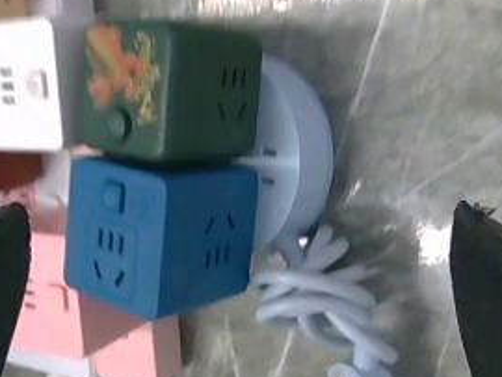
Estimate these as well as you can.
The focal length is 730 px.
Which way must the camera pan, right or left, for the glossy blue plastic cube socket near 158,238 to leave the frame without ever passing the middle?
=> Right.
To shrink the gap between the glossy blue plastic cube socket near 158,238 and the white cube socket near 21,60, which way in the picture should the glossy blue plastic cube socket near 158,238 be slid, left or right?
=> Left.
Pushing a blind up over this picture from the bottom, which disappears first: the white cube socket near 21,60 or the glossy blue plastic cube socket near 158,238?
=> The glossy blue plastic cube socket.
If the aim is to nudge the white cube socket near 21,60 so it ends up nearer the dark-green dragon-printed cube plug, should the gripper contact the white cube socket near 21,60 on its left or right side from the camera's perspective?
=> Left.
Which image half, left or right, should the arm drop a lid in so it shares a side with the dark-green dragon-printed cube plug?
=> Left.
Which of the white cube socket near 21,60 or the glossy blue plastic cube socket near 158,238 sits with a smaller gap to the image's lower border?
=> The glossy blue plastic cube socket.
